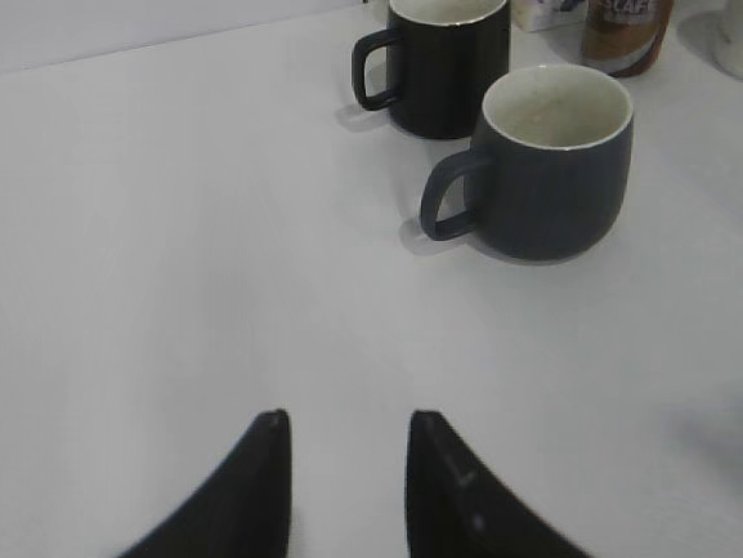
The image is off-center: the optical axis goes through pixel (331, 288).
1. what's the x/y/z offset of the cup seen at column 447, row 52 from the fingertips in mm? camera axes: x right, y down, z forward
73, -189, 296
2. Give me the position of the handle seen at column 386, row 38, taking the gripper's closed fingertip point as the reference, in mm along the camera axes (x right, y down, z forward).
35, -203, 307
